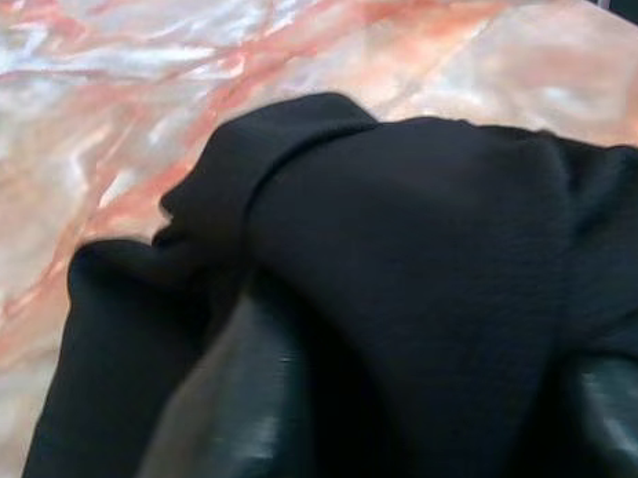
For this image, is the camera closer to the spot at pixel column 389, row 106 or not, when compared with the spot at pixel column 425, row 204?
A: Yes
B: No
B

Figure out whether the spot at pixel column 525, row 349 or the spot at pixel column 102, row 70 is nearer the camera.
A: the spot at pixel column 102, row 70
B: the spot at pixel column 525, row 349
B

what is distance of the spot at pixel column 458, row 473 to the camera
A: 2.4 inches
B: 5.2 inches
A

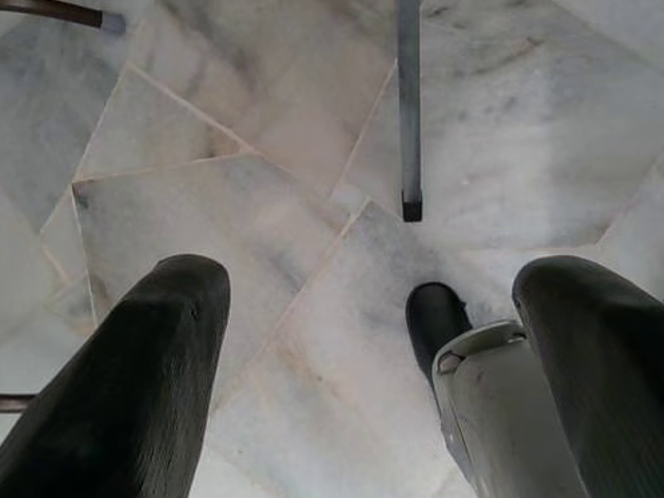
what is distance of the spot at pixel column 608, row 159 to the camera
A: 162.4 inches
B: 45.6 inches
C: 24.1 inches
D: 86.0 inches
C

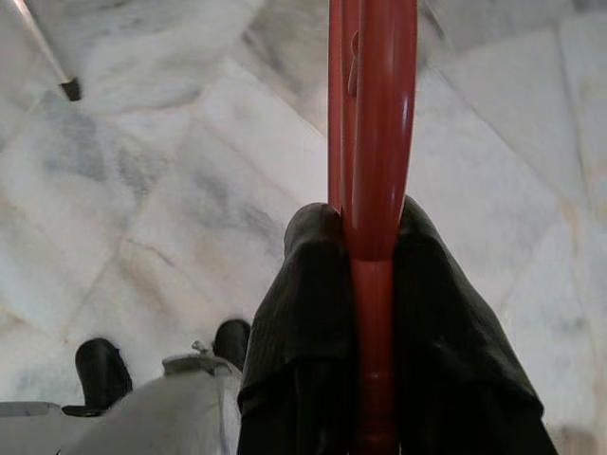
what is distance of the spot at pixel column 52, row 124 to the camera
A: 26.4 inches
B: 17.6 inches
A

